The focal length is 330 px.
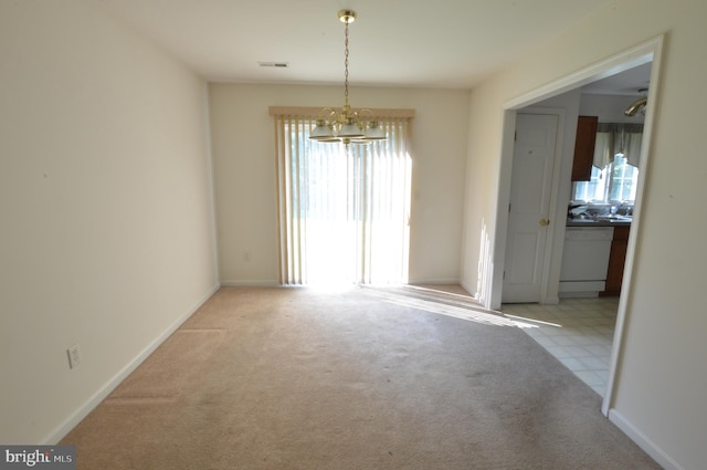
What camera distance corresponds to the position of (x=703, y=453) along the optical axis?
1.60 m

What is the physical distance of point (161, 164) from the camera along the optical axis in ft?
10.1

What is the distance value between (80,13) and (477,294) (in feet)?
14.7

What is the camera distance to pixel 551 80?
8.91ft

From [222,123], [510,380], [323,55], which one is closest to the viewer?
[510,380]

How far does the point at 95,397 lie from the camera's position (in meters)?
2.21

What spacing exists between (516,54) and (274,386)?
3.59 m

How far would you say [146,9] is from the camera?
2.31 metres

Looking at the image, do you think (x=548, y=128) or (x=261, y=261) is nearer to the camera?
(x=548, y=128)

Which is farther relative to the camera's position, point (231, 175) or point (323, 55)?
point (231, 175)

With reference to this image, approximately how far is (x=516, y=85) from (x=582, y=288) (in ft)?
8.69

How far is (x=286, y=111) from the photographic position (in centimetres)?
416

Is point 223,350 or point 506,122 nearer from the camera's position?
point 223,350

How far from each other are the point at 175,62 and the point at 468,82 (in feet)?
10.8

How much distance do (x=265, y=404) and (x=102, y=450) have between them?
904 mm

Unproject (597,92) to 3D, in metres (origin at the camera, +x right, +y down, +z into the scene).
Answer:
(3.19, -1.86, 4.34)

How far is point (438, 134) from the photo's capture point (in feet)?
14.6

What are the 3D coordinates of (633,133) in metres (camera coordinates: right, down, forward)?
(3.96, -1.44, 4.68)

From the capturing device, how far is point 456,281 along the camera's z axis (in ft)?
15.9

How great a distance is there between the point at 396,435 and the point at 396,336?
124cm

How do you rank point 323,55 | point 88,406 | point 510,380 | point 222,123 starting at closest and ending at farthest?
point 88,406, point 510,380, point 323,55, point 222,123

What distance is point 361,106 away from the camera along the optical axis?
435 cm

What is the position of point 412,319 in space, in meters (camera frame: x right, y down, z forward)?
(0.64, 0.92, 3.61)
